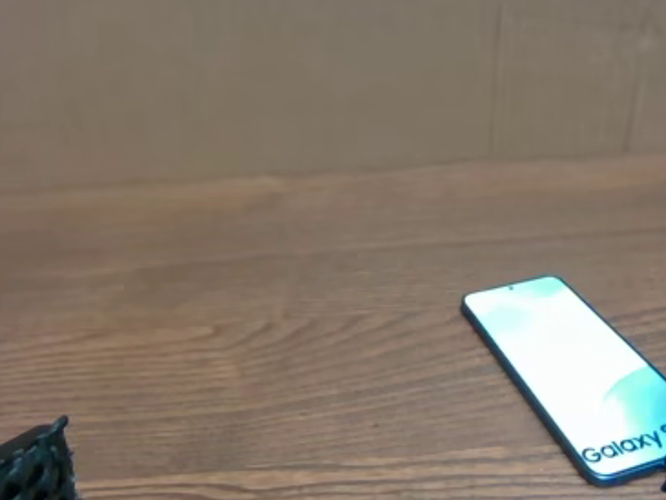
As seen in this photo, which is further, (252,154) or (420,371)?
(252,154)

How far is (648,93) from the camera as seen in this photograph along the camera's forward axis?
1.911ft

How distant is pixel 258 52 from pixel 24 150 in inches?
10.08

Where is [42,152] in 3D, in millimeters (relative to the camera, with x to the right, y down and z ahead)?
(-290, -98, 604)

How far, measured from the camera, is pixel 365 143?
1.981ft

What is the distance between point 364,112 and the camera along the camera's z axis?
59.0 cm

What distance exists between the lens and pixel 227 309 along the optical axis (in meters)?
0.419

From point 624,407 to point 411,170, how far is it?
350mm

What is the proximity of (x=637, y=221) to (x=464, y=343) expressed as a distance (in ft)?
0.732

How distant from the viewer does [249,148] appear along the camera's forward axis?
60.5cm

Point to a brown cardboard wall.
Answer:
(358, 44)

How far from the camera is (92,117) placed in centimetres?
58.8

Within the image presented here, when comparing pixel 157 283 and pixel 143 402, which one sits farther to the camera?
pixel 157 283

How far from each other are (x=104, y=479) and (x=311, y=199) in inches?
12.57

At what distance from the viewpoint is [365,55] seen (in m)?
0.564

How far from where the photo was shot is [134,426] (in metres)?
0.332

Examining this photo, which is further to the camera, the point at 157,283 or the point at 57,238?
the point at 57,238

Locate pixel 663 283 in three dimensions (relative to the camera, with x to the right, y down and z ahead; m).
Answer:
(0.233, 0.024, 0.405)
